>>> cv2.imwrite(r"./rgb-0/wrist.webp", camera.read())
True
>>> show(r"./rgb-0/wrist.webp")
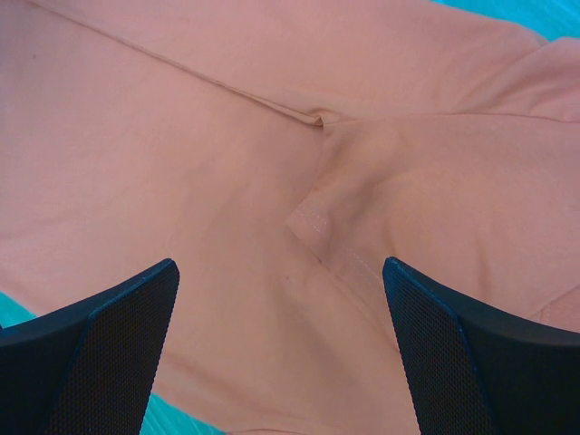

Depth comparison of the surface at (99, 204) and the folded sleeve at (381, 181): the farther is the surface at (99, 204).
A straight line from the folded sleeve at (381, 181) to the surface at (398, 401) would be 147 millimeters long.
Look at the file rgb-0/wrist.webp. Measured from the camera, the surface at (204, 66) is 267 millimeters away.
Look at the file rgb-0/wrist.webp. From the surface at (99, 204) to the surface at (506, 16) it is 325 millimeters.
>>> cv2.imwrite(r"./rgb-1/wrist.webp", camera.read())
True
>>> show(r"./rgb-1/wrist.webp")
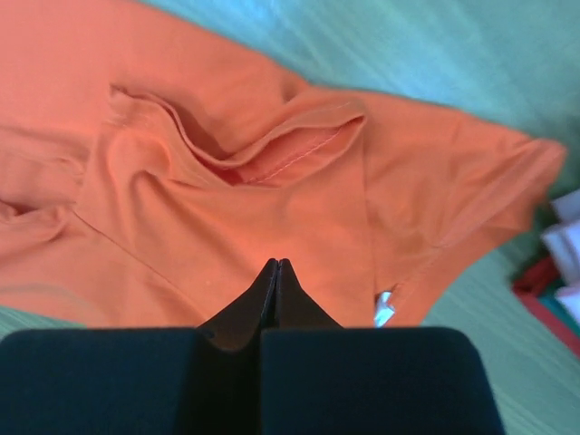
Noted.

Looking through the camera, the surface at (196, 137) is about 193 millimeters away.
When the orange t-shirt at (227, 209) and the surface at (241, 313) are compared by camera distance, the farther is the orange t-shirt at (227, 209).
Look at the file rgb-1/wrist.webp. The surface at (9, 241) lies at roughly 233 millimeters from the camera.
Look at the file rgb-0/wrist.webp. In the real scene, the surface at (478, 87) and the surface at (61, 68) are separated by 331 millimeters, point to point.
